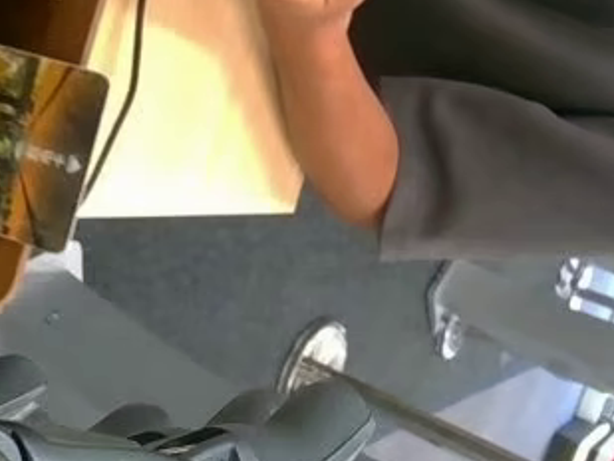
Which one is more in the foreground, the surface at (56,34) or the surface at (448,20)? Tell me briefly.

The surface at (56,34).

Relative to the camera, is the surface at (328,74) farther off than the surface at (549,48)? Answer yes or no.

No

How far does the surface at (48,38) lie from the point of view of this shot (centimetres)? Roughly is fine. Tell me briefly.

25 centimeters or so.

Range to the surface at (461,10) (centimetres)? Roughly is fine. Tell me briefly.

Somewhere near 71 centimeters.

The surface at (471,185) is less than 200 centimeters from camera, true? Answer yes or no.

Yes

